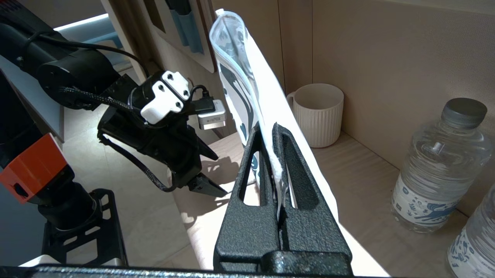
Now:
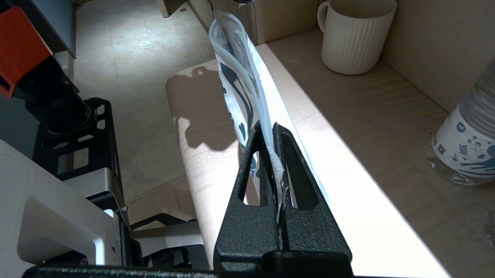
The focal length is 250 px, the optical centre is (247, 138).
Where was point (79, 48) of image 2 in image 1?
[67, 132]
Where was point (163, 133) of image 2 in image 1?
[156, 207]
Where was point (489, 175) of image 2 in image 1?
[436, 224]
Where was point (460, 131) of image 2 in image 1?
[406, 194]
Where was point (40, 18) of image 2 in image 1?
[31, 110]
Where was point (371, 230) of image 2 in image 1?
out of view
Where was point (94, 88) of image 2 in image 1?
[84, 170]
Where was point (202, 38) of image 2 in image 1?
hidden
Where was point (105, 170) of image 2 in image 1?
[115, 260]
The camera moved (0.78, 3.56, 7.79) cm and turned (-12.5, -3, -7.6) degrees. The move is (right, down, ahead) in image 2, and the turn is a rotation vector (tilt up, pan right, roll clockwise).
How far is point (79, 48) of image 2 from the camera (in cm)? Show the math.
Match in image 1: (67, 132)
Lens distortion: small
Corrected for the turn = (67, 132) rotated by (12.5, 3, 7.6) degrees = (86, 54)
Parallax in x = 86 - 79 = 7 px, too small to triangulate
Estimated depth ≈ 226.3 cm
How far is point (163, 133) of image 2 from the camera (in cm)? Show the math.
Match in image 1: (156, 207)
Lens distortion: small
Corrected for the turn = (156, 207) rotated by (12.5, 3, 7.6) degrees = (169, 139)
Parallax in x = 169 - 163 = 6 px, too small to triangulate
Estimated depth ≈ 144.1 cm
